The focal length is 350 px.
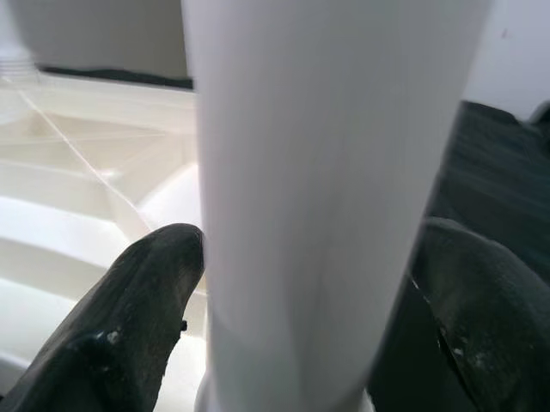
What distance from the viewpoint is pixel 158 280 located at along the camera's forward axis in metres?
0.070

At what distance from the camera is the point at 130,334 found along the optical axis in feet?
0.201

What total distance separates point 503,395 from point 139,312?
0.214 ft

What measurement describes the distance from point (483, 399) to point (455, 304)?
18 mm

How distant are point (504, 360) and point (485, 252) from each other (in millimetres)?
23

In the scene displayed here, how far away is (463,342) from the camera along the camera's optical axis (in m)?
0.074

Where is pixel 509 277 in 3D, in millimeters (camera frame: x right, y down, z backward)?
(45, 15, -66)

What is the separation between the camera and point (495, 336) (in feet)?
0.209

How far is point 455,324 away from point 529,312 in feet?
0.063

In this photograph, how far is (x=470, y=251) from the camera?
0.234 feet

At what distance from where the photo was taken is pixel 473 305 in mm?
68

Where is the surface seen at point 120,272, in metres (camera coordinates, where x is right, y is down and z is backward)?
(-0.031, 0.014, -0.069)

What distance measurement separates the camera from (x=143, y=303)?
0.213 feet

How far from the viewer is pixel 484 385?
0.065m
